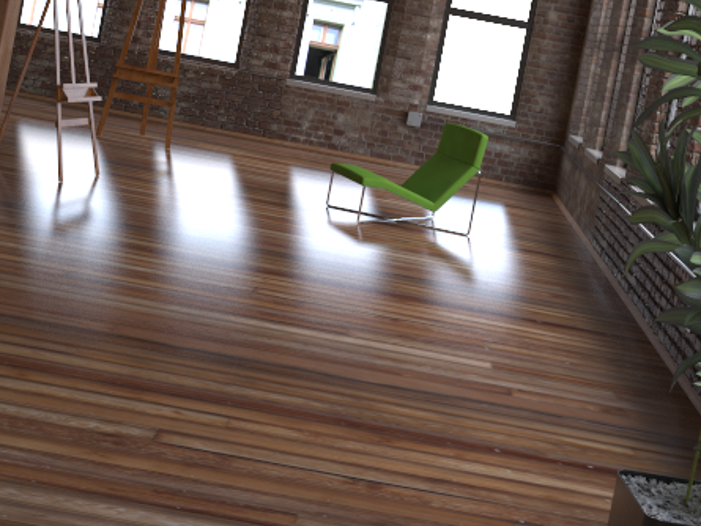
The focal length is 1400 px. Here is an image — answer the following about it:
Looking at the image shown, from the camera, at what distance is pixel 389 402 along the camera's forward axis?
19.0 ft

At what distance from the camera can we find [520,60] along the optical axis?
1453 cm

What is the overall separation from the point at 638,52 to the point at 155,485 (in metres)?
7.42

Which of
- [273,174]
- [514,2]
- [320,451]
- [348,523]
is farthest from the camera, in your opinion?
[514,2]

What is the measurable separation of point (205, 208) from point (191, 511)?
5.57m

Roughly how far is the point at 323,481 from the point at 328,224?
17.6 feet

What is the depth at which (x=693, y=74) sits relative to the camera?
3765 millimetres

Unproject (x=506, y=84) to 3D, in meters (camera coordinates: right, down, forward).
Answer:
(1.64, -1.87, 14.59)

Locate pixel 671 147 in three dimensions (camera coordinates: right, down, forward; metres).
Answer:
(1.96, -0.69, 8.40)

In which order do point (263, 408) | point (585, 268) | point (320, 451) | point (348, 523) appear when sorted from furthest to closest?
point (585, 268) > point (263, 408) > point (320, 451) > point (348, 523)

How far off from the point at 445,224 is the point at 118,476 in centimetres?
679

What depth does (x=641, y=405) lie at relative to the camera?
6.46 meters

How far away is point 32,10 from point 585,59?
5814 mm

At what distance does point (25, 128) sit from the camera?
12233 mm

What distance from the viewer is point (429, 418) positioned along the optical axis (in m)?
5.67

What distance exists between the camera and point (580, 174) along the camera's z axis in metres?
12.6

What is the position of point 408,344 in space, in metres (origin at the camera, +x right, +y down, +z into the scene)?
(0.28, 0.39, 6.85)

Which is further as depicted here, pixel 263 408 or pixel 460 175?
pixel 460 175

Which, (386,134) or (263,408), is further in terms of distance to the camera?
(386,134)

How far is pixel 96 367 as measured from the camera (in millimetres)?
5575

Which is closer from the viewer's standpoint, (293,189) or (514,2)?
(293,189)

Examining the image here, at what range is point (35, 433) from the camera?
15.5 ft

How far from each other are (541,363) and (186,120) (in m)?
8.41
